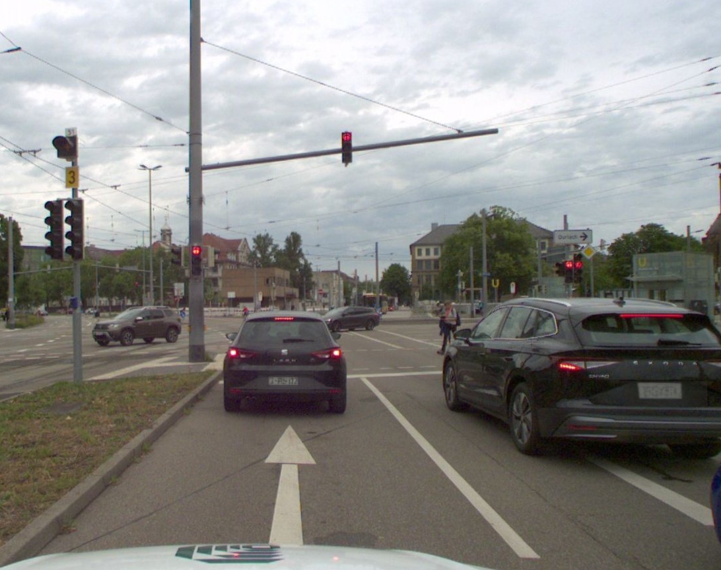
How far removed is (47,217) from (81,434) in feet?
18.6

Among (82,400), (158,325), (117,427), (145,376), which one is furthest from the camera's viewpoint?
(158,325)

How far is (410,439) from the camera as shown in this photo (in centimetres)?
743

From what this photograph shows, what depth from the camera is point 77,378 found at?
12.9 meters

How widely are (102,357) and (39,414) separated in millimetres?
12237

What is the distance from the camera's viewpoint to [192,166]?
673 inches

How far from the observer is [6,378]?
13.2 meters

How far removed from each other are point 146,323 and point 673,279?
31.1 metres

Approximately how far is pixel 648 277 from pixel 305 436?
130 feet

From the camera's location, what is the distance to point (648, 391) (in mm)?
6433

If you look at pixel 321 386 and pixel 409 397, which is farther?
pixel 409 397

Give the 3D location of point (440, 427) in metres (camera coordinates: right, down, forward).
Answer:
(0.89, 1.74, 8.27)

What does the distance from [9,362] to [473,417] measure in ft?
47.0

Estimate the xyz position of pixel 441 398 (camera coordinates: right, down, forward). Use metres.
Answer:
(1.17, 1.81, 10.84)

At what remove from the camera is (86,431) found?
647 cm

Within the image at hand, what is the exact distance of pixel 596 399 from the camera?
636 centimetres

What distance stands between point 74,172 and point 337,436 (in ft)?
24.1

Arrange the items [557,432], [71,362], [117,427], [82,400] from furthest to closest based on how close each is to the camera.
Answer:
1. [71,362]
2. [82,400]
3. [117,427]
4. [557,432]

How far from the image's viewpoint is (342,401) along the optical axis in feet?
29.8

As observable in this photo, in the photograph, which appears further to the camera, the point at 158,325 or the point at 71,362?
the point at 158,325

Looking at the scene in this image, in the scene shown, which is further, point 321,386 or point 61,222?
point 61,222

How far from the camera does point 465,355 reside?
8931mm

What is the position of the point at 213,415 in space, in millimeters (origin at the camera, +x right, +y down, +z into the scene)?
(-2050, 1758, 8469)
